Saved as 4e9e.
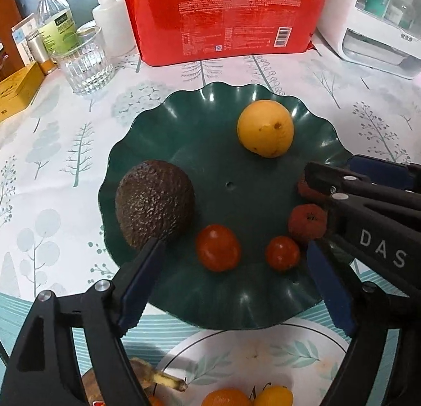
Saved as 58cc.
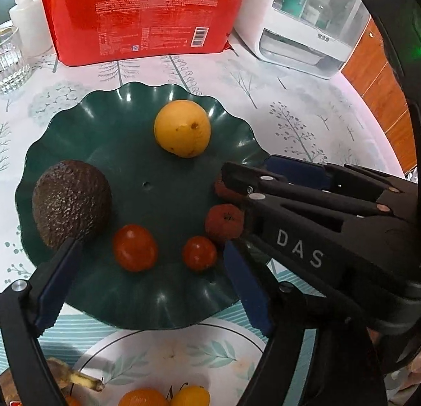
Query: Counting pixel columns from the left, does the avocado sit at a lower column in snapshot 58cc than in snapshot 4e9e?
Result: yes
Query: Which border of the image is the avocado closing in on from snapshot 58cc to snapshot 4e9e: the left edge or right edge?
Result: right edge
